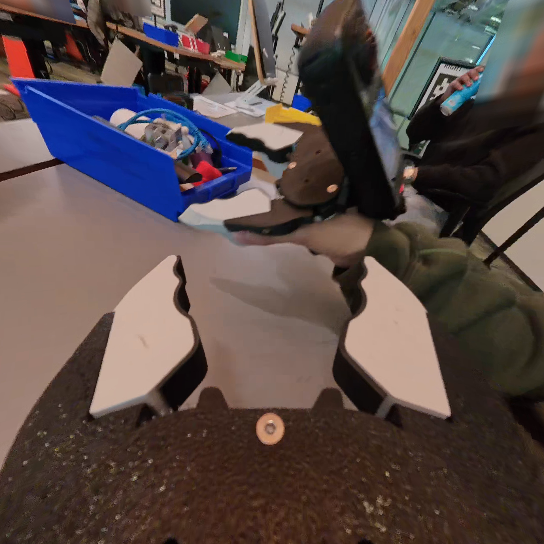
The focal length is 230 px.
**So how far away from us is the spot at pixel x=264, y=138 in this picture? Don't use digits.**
two hundred fifteen millimetres

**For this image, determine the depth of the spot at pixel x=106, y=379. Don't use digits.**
sixty-two millimetres

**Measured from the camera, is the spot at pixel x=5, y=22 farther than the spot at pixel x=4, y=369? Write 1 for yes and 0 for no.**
1

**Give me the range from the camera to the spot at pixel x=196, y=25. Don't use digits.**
two thousand six hundred eighty-seven millimetres

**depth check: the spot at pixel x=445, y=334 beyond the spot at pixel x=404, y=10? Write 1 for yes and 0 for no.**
0

